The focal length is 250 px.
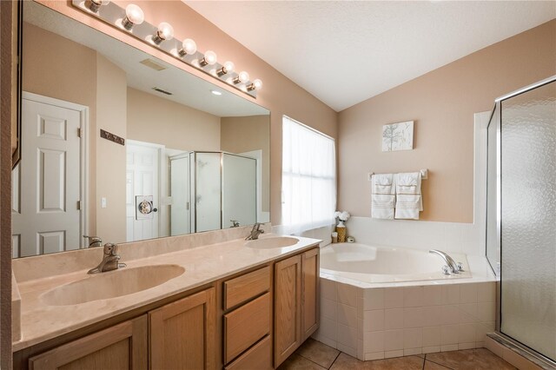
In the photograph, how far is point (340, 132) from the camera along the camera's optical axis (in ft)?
11.9

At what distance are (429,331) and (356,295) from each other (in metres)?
0.66

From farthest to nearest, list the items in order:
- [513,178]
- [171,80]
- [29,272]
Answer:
[513,178] → [171,80] → [29,272]

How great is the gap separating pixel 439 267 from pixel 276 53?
2625 mm

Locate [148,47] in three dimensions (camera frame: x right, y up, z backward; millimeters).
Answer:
(-724, 773, -1399)

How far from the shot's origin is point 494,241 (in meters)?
2.23

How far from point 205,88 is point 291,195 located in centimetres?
131

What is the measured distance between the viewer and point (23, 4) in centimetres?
97

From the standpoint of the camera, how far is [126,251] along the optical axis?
1.26m

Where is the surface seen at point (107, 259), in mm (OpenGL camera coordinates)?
(-756, -329, -1104)

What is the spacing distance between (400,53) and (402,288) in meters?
2.15

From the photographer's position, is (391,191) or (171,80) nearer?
(171,80)

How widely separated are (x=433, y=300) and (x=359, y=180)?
1.78 meters

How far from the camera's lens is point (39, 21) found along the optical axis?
3.33 feet

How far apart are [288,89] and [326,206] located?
151cm

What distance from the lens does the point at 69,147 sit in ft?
3.53

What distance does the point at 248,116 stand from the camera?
206cm

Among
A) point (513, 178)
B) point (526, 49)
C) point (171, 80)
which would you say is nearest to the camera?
point (171, 80)

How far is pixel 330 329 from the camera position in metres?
1.96

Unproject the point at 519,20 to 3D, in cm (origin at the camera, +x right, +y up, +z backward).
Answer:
(217, 148, -225)

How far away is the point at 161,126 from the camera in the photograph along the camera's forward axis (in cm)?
146

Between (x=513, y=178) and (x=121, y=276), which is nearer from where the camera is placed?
(x=121, y=276)

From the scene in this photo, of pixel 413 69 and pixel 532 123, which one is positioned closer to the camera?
pixel 532 123
